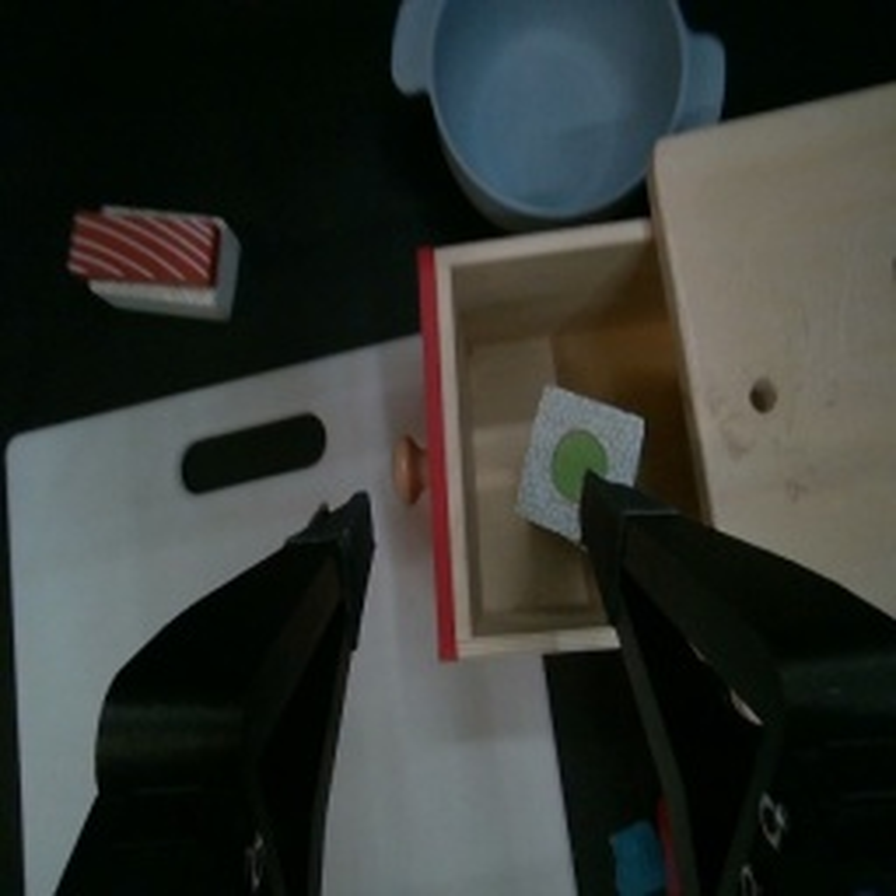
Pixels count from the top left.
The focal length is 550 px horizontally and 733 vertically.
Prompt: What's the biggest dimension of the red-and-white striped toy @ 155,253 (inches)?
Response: 3.7in

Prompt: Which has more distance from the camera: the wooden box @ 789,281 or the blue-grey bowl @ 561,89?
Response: The blue-grey bowl

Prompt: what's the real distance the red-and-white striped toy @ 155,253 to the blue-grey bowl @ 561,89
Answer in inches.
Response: 9.8in

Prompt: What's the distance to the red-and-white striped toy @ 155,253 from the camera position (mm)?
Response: 308mm

